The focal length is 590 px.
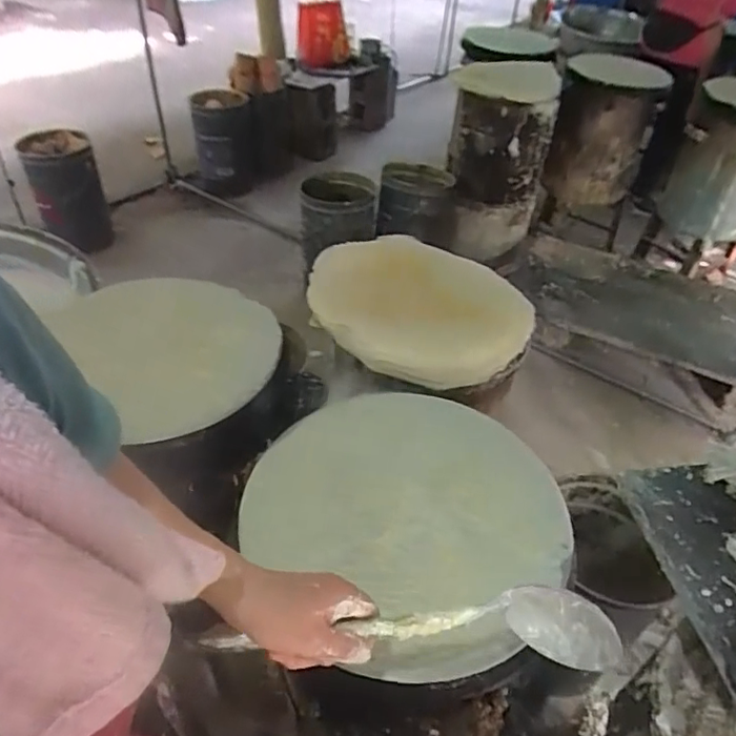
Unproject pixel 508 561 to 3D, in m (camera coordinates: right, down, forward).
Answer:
(0.158, 0.218, 0.663)

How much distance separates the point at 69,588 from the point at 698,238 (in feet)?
8.930

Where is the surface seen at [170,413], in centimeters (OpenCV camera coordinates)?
(-29.0, 6.7, 86.6)

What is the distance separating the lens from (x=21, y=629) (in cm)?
22.5

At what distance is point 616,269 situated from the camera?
7.392 ft

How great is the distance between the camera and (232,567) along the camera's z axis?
442mm

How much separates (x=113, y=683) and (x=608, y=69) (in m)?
2.462

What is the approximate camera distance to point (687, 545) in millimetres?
710

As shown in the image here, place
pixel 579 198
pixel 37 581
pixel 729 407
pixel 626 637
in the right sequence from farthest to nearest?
pixel 579 198
pixel 729 407
pixel 626 637
pixel 37 581

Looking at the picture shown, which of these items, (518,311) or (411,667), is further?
(518,311)

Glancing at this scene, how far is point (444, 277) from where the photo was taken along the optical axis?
1.178 m

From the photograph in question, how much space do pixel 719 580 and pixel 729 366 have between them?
1.447 metres

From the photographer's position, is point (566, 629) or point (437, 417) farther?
point (437, 417)

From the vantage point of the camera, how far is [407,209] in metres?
2.310

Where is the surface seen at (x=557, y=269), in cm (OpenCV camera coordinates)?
(74.7, -38.7, 231.8)

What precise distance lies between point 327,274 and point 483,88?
1662 mm

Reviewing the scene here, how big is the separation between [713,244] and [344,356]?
84.03 inches

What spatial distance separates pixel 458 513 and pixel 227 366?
437 millimetres

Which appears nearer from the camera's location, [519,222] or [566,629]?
[566,629]

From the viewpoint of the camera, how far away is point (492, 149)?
7.150 feet

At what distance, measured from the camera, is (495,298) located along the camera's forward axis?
3.730ft

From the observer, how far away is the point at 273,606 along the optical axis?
43.3 centimetres

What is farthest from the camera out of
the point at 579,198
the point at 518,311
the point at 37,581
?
the point at 579,198
